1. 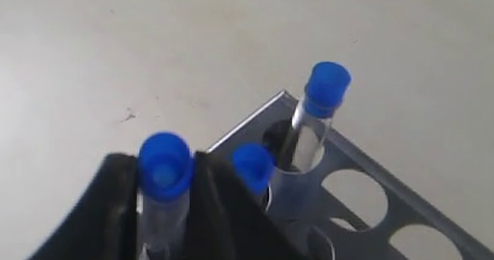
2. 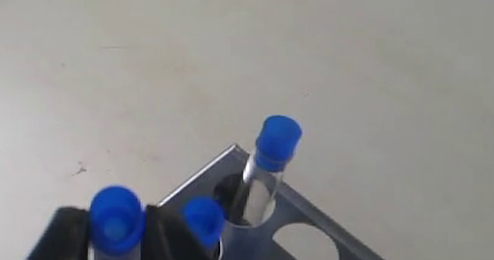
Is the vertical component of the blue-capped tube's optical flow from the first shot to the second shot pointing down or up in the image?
Down

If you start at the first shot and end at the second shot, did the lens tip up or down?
Up

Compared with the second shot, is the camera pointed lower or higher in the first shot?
Lower

